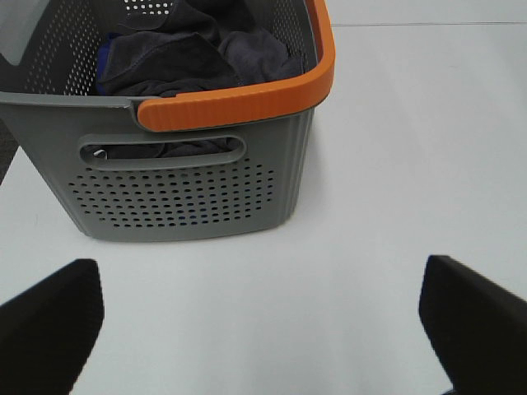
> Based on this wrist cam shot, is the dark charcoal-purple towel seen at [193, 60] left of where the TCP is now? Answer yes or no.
yes
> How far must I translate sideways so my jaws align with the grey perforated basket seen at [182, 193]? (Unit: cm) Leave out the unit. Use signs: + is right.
-6.4
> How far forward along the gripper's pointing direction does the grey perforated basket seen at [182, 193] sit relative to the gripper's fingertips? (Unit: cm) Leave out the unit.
21.5
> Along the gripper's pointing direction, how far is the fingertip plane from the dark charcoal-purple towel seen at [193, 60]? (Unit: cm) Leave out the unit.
33.3
